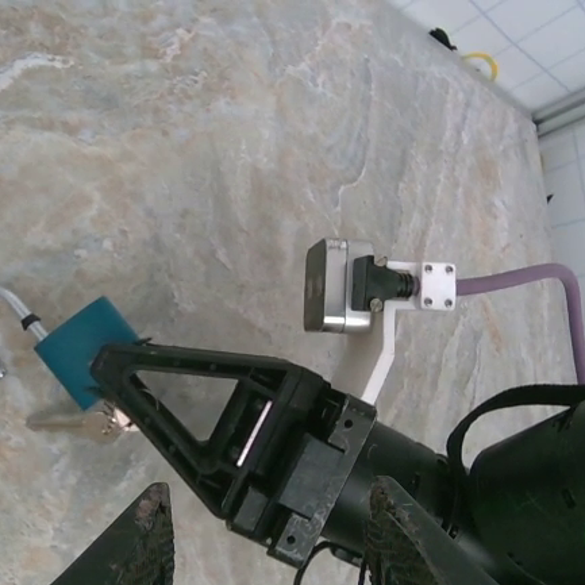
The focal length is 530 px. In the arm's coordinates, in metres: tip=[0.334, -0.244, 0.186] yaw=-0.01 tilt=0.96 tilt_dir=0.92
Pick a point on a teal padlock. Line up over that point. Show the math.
Teal padlock: at (87, 349)
Spot straight below the gripper: (2, 480)
Gap right in the image ≈ 0.016 m
Gap up in the image ≈ 0.053 m
Image right, in the arm's axes = (cos(yaw), sin(yaw)) = (cos(-0.01), sin(-0.01)) = (1.000, -0.010)
Image up, in the arm's axes = (-sin(yaw), cos(yaw)) = (0.010, 1.000)
Move = gap right * image right + gap up * image up = 0.016 * (1.000, -0.010) + 0.053 * (0.010, 1.000) = (0.017, 0.053) m
New position = tip + move = (0.334, -0.244) + (0.017, 0.053) = (0.351, -0.191) m
Distance to move = sqrt(0.017^2 + 0.053^2) = 0.056 m
Lined up to begin with (within 0.02 m)? 0.056 >= 0.02, so no
